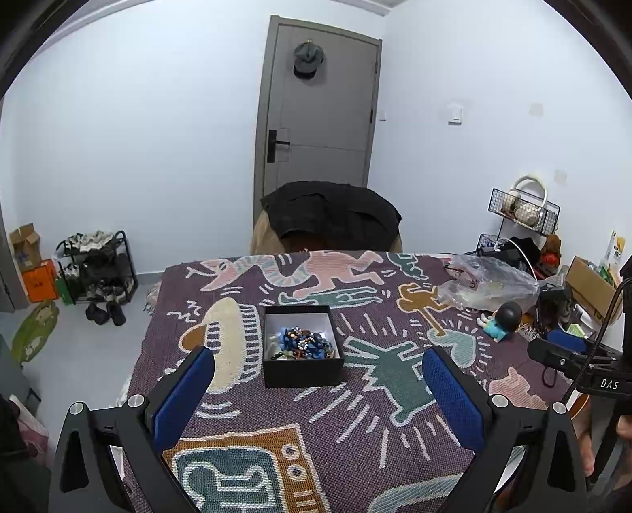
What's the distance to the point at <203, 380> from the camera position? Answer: 94 millimetres
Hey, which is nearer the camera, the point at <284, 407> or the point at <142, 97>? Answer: The point at <284, 407>
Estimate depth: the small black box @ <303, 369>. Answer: 294 millimetres
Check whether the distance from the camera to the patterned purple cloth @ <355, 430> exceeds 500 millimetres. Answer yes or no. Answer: No
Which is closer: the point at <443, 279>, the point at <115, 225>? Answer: The point at <443, 279>
